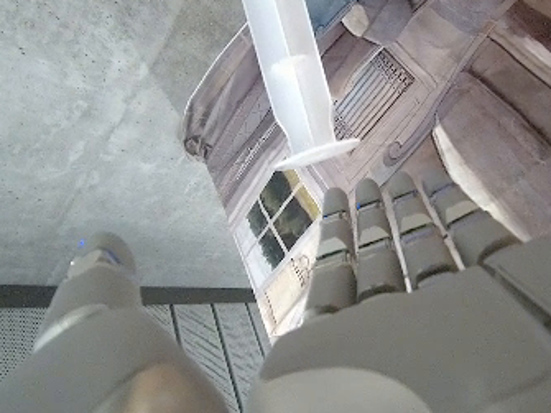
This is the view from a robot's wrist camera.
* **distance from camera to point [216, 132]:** 110.3 centimetres.
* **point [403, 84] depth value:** 65.6 centimetres.
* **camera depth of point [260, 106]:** 97.1 centimetres.
